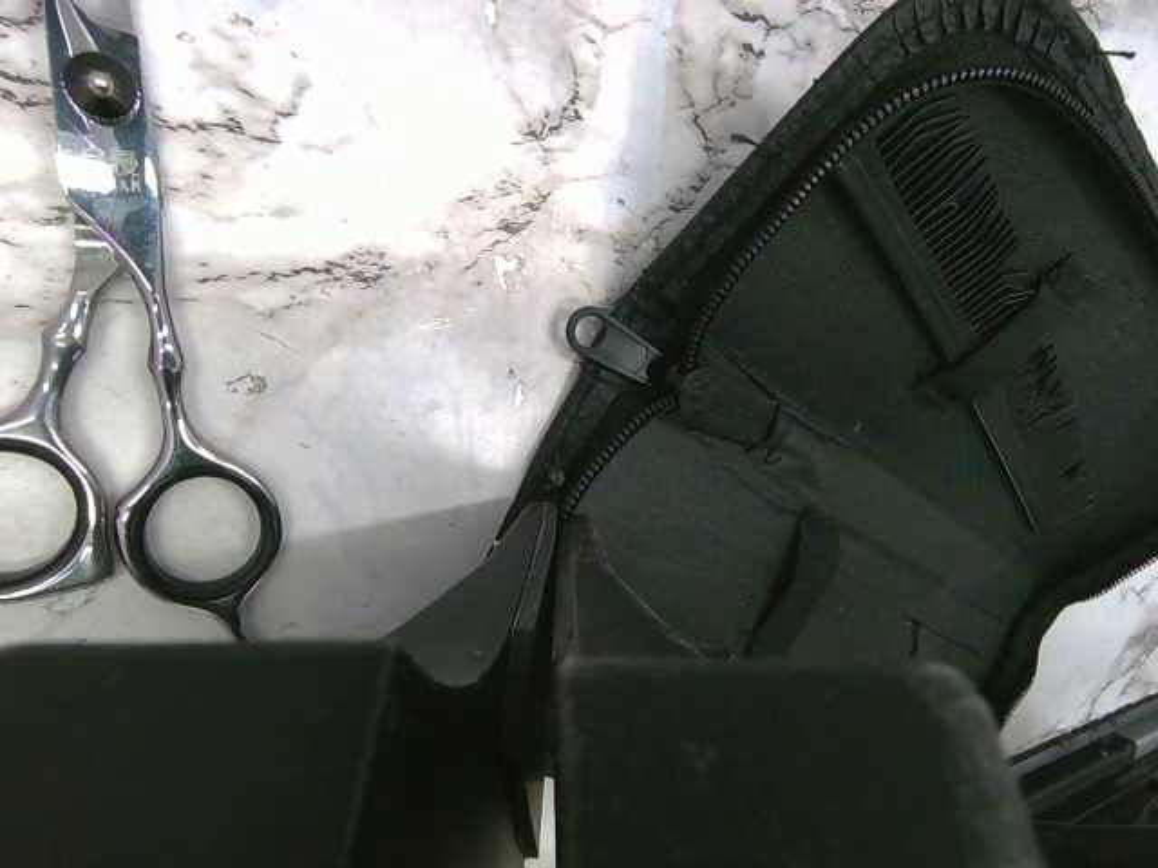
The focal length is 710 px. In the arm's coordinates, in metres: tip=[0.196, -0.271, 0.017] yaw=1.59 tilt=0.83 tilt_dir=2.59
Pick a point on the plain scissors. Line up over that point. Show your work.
Plain scissors: pixel (105, 152)
Going straight down, the gripper lands at: (538, 523)
Offset right in the picture ≈ -0.071 m
Offset up in the picture ≈ 0.069 m
Picture right, in the arm's axes = (cos(yaw), sin(yaw)) = (cos(1.59), sin(1.59)) = (-0.019, 1.000)
Picture up, in the arm's axes = (-sin(yaw), cos(yaw)) = (-1.000, -0.019)
Move = offset right × picture right + offset up × picture up = -0.071 × (-0.019, 1.000) + 0.069 × (-1.000, -0.019) = (-0.068, -0.072) m
Target = tip + move = (0.196, -0.271) + (-0.068, -0.072) = (0.128, -0.343) m
Distance to move = √((-0.068)² + (-0.072)²) = 0.099 m
Lined up to begin with (within 0.02 m)? 0.099 ≥ 0.02, so no
